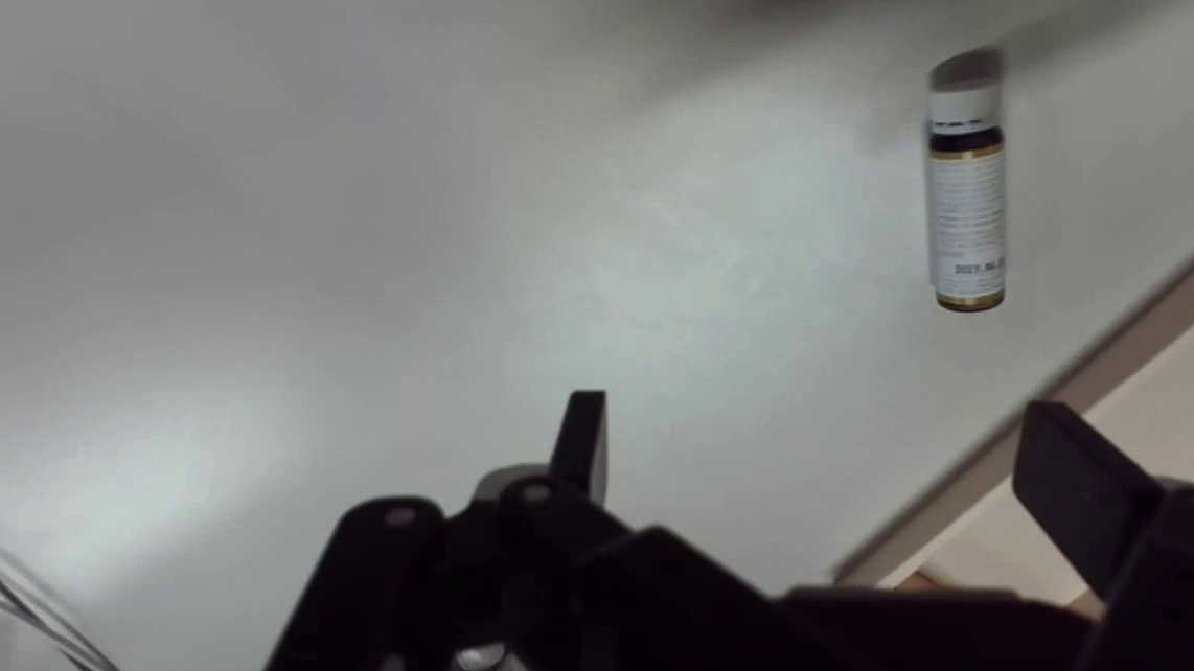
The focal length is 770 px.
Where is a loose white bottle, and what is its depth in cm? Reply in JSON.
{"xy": [966, 225], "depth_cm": 27.1}
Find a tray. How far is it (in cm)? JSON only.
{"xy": [1183, 314], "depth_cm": 27.8}
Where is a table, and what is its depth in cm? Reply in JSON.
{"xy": [416, 164], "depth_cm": 30.2}
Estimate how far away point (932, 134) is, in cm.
26.7
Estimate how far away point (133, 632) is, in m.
0.446
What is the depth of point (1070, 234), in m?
0.285
